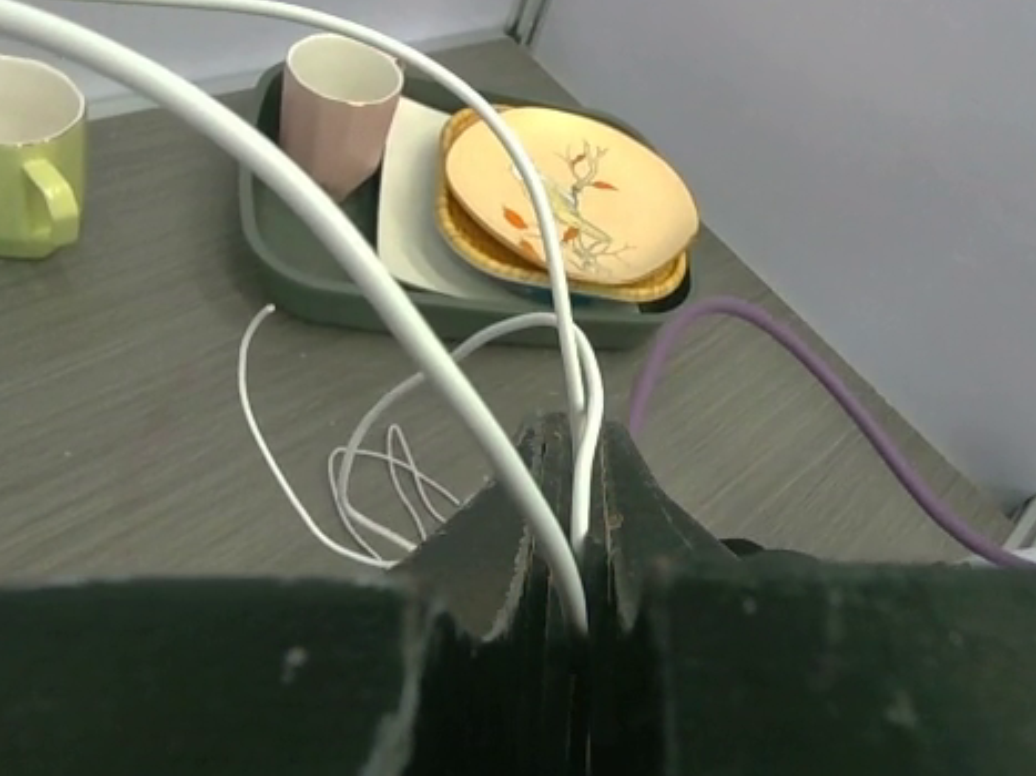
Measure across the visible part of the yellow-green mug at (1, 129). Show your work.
Actual size ≈ 12.3 cm
Endpoints: (1, 56), (1, 256)
Apparent size = 256 - 56 = 200 px
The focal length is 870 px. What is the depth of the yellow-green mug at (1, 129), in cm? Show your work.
Distance from the camera = focal length × actual size / apparent size = 870 × 12.3 / 200 = 53.5 cm
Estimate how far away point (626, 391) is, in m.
0.69
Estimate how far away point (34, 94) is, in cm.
53.5
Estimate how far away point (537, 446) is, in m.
0.12
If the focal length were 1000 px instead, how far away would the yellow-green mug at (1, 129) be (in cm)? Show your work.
Distance from the camera = focal length × actual size / apparent size = 1000 × 12.3 / 200 = 61.5 cm
